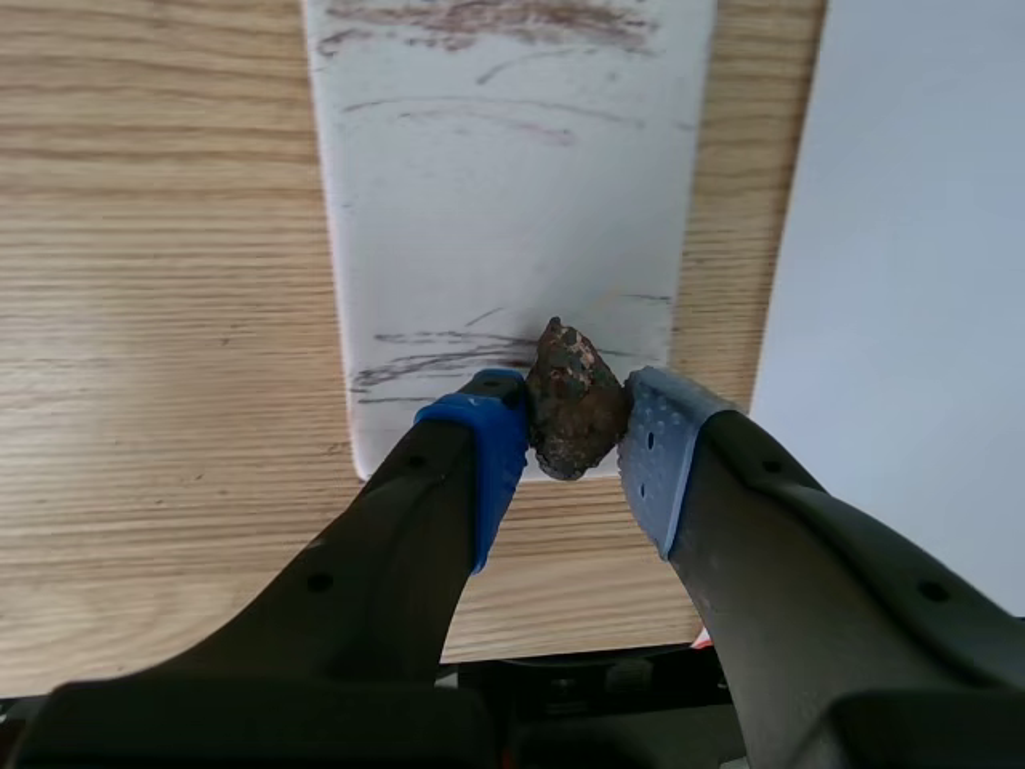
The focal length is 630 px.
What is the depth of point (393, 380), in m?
0.112
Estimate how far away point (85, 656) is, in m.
0.149
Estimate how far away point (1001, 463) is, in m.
0.155
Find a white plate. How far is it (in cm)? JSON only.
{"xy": [498, 193], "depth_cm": 9.8}
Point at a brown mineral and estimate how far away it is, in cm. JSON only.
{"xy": [572, 402], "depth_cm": 12.5}
